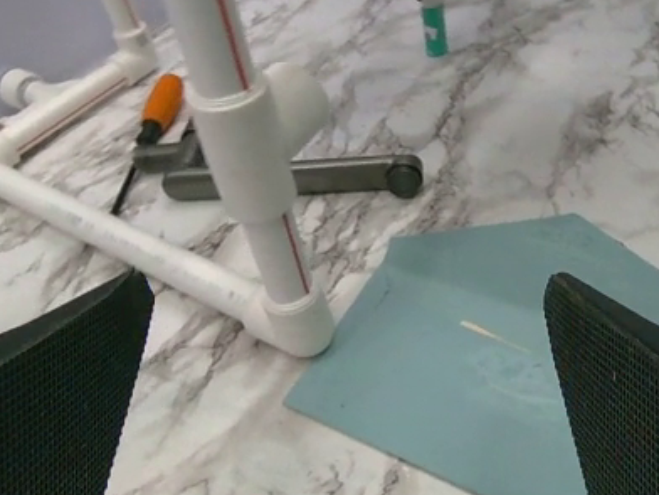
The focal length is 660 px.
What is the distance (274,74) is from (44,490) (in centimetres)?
21.1

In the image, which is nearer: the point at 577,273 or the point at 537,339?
the point at 537,339

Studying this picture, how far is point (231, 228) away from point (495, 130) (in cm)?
21.2

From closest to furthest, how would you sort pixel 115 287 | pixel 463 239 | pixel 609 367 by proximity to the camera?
1. pixel 609 367
2. pixel 115 287
3. pixel 463 239

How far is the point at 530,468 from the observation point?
12.20 inches

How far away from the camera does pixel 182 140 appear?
522mm

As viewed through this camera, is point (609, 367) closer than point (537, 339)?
Yes

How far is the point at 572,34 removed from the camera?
1.884 ft

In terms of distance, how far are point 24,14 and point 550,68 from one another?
503 millimetres

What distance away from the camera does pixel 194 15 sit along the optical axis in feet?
0.76

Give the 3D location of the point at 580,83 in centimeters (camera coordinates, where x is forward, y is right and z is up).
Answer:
(51.9, 20.6, 13.4)

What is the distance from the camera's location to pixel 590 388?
120 mm

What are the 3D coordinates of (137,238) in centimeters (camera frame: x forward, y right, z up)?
(44.2, -12.6, 0.7)

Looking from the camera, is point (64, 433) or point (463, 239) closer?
point (64, 433)

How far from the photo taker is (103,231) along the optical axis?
18.05 inches

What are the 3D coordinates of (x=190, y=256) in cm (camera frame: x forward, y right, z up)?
(41.9, -8.6, -0.5)

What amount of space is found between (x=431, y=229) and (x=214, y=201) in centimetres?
16.9

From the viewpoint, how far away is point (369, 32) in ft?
2.12

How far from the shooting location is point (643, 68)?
1.697 ft

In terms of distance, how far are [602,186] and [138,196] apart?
13.61 inches

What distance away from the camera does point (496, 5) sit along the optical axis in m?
0.64

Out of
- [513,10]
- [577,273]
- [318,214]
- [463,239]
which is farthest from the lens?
[513,10]

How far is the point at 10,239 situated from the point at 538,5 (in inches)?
20.28
